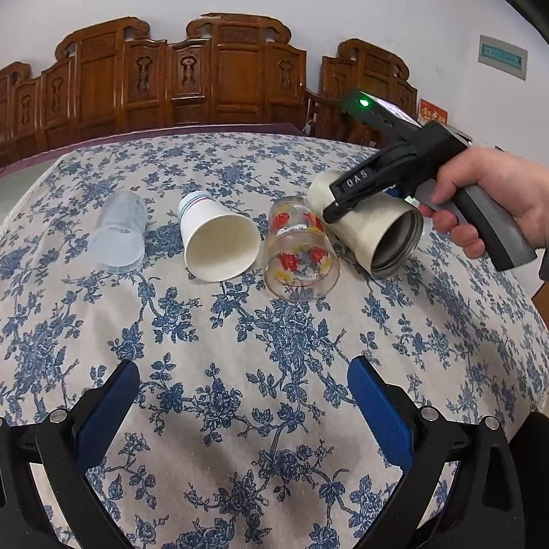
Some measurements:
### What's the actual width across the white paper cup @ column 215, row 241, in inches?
3.1in

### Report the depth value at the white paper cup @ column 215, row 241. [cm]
22.1cm

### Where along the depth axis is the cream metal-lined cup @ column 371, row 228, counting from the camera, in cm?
22.2cm

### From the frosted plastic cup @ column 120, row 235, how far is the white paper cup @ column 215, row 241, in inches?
3.8in

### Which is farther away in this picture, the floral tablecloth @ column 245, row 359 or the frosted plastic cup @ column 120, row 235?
the frosted plastic cup

